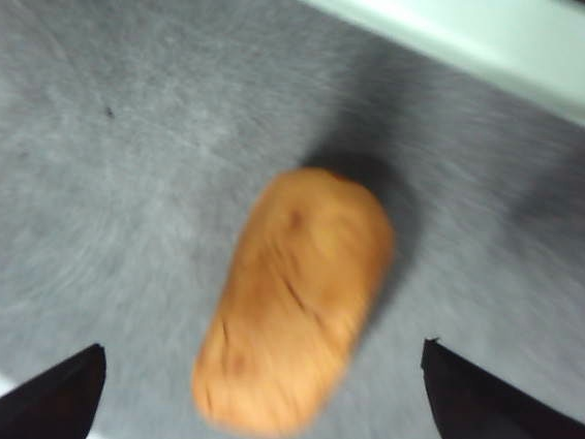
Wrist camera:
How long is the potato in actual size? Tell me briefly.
Somewhere around 3.5 inches.
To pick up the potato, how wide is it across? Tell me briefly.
About 1.7 inches.
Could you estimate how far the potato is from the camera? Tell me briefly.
Approximately 5.2 inches.
